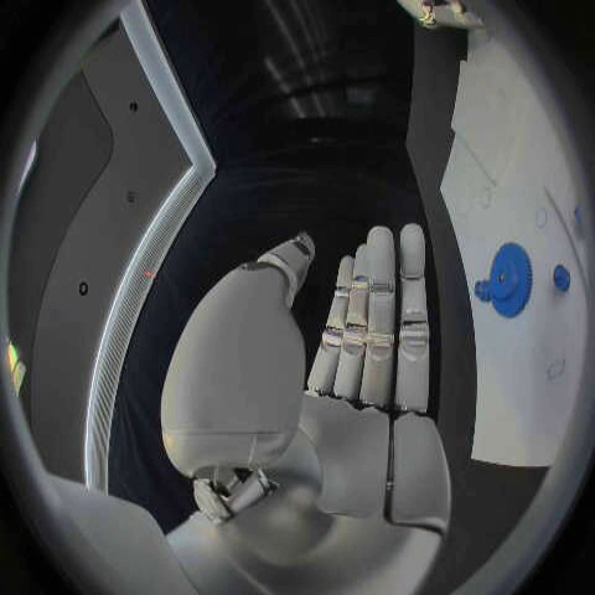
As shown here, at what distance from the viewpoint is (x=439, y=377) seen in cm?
23.7

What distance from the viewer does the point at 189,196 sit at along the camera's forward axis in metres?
1.196

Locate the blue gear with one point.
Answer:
(506,279)
